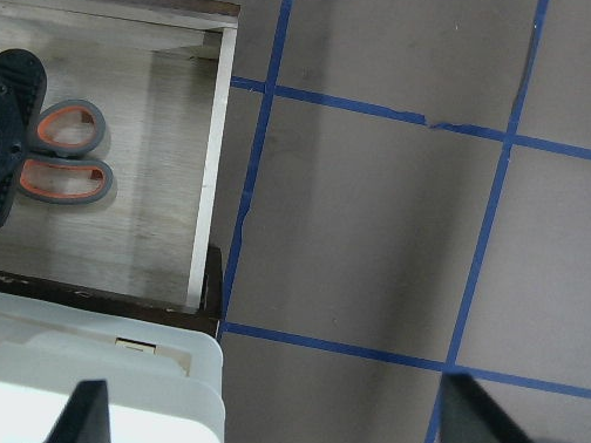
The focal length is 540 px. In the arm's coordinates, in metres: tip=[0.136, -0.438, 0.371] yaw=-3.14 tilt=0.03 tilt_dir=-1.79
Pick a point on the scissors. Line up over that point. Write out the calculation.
Scissors: pixel (62, 154)
Where the gripper would land: (241, 225)
Offset right in the picture ≈ -0.135 m
Offset up in the picture ≈ 0.072 m
Picture right, in the arm's axes = (cos(yaw), sin(yaw)) = (cos(-3.14), sin(-3.14)) = (-1.000, -0.002)
Picture up, in the arm's axes = (-sin(yaw), cos(yaw)) = (0.002, -1.000)
Move = offset right × picture right + offset up × picture up = -0.135 × (-1.000, -0.002) + 0.072 × (0.002, -1.000) = (0.135, -0.072) m
Target = tip + move = (0.136, -0.438) + (0.135, -0.072) = (0.271, -0.510) m
Distance to move = √(0.135² + (-0.072)²) = 0.153 m
Lined up to begin with (within 0.02 m)? 0.153 ≥ 0.02, so no
